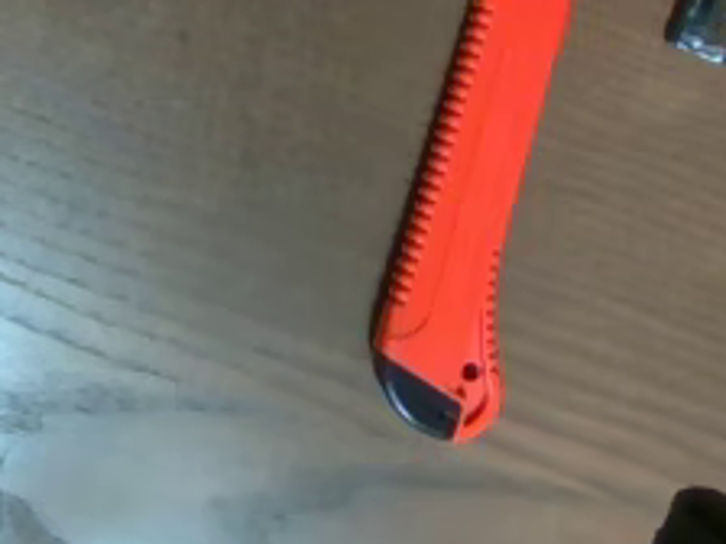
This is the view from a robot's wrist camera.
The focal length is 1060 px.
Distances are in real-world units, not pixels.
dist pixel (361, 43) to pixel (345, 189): 4.0 centimeters
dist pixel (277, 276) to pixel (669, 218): 11.3 centimeters
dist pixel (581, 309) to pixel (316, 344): 7.7 centimeters
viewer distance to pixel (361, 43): 28.6 centimeters
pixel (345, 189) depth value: 29.4 centimeters
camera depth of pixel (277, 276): 29.6 centimeters
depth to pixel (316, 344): 30.4 centimeters
